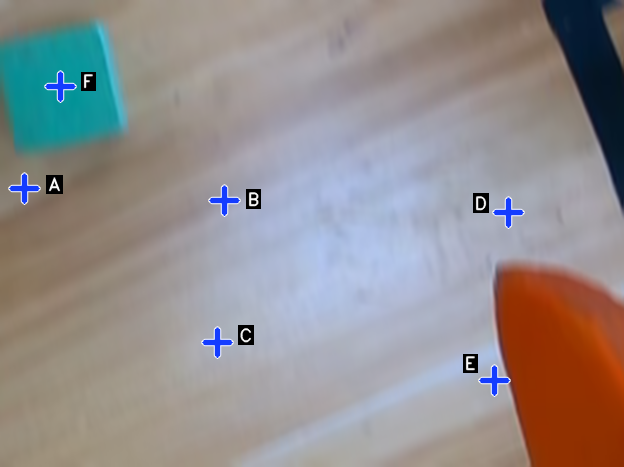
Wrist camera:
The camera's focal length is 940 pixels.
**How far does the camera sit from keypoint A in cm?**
36.8 centimetres.

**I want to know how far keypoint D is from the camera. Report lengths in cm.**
40.3 centimetres.

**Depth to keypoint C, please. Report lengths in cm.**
39.2 centimetres.

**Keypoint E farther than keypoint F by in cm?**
8.9 centimetres.

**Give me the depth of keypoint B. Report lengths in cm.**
38.2 centimetres.

